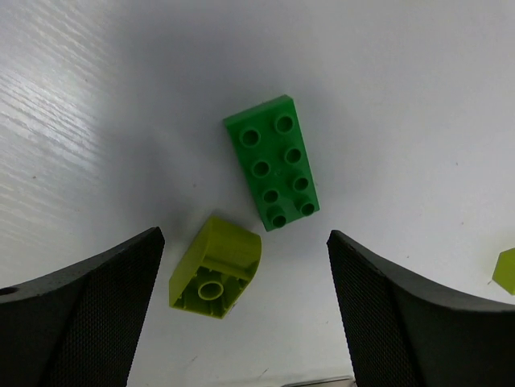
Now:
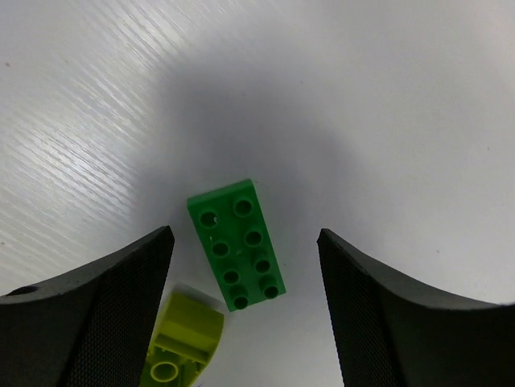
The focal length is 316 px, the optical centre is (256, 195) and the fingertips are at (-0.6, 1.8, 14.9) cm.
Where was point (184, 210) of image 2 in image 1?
[222, 130]
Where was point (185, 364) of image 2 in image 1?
[228, 282]
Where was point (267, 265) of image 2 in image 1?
[305, 183]
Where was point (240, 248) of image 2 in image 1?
[280, 167]
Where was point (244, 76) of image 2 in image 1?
out of view
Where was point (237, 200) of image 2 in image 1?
[279, 116]
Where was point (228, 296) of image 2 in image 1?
[266, 217]
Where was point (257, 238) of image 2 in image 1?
[296, 155]
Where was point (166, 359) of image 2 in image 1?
[212, 279]
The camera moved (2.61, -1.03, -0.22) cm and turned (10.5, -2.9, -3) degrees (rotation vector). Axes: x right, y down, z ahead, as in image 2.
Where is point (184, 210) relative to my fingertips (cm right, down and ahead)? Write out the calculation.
Match in image 1: (222, 130)
Lens distortion: small
Without the rotation = (222, 130) rotated by (-10.5, 2.9, 3) degrees = (241, 188)
Disparity in x = 241 − 184 = 57 px
Pixels from centre = 241 − 256 = -15 px
Depth = (focal length × move right − pixels from centre × move ahead) ÷ disparity = (316 × 2.61 − (-15) × (-0.22)) ÷ 57 = (824.76 − 3.3) ÷ 57 = 821.46 ÷ 57 = 14.4 cm
Right of the camera = (x − centre x) × depth ÷ focal length = (184 − 256) × 14.4 ÷ 316 = -3.3 cm
Down from the camera = (y − centre y) × depth ÷ focal length = (210 − 195) × 14.4 ÷ 316 = 0.7 cm
From the fingertips = (right, down, depth) − fingertips = (-3.3, 0.7, 14.4) − (-0.6, 1.8, 14.9) = (-2.7, -1.1, -0.5) cm
Between the fingers? maybe
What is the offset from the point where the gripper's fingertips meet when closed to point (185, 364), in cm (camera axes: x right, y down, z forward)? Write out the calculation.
Match in image 1: (228, 282)
Lens distortion: small
Without the rotation = (228, 282) rotated by (-10.5, 2.9, 3) degrees = (236, 347)
Disparity in x = 236 − 185 = 51 px
Pixels from centre = 236 − 256 = -20 px
Depth = (focal length × move right − pixels from centre × move ahead) ÷ disparity = (316 × 2.61 − (-20) × (-0.22)) ÷ 51 = (824.76 − 4.4) ÷ 51 = 820.36 ÷ 51 = 16.1 cm
Right of the camera = (x − centre x) × depth ÷ focal length = (185 − 256) × 16.1 ÷ 316 = -3.6 cm
Down from the camera = (y − centre y) × depth ÷ focal length = (364 − 195) × 16.1 ÷ 316 = 8.6 cm
From the fingertips = (right, down, depth) − fingertips = (-3.6, 8.6, 16.1) − (-0.6, 1.8, 14.9) = (-3.0, 6.8, 1.2) cm
Between the fingers? no
